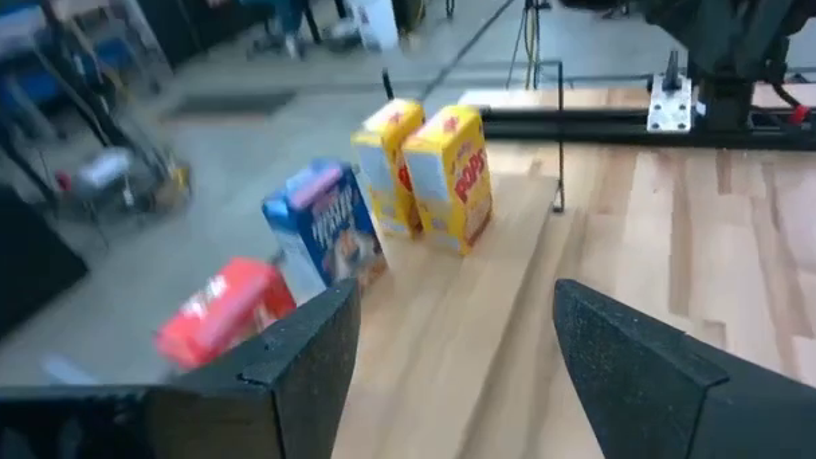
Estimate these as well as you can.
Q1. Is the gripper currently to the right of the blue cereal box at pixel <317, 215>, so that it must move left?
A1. yep

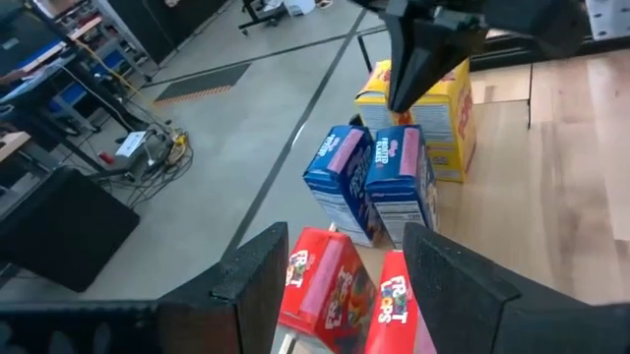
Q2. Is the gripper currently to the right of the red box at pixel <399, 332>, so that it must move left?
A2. nope

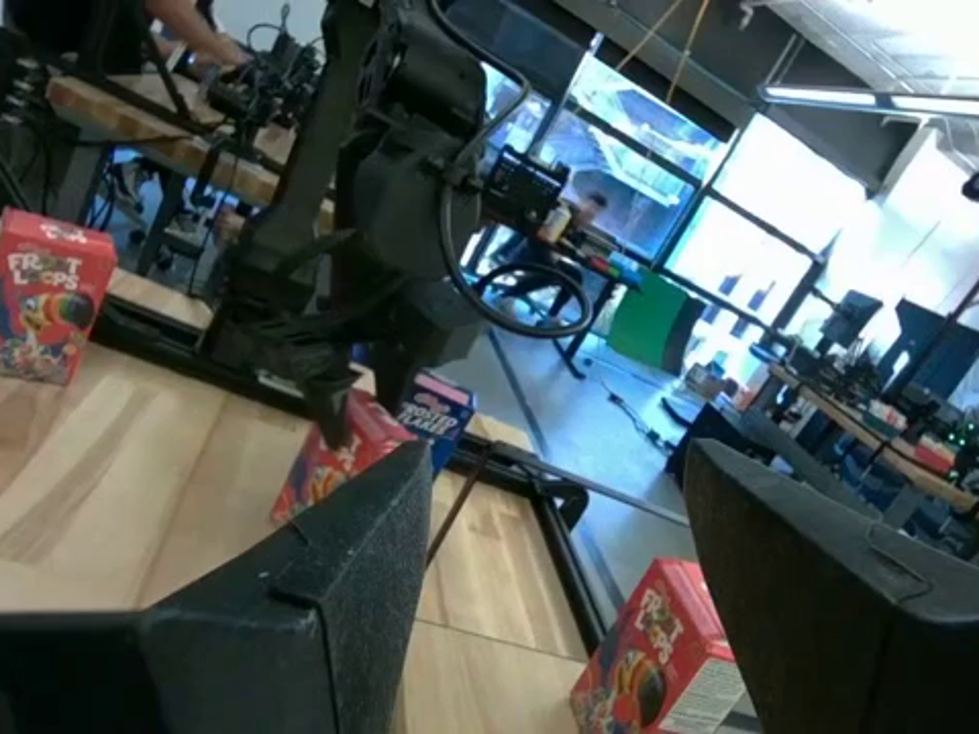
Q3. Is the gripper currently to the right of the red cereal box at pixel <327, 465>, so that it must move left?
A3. yep

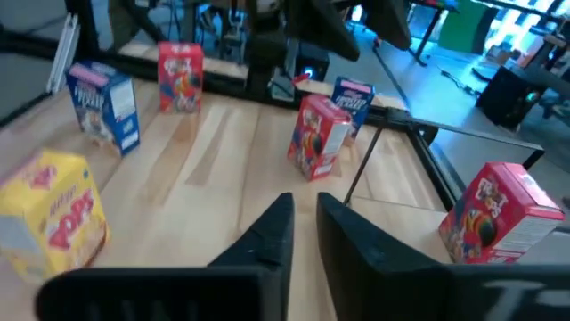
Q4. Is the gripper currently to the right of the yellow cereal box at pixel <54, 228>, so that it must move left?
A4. yep

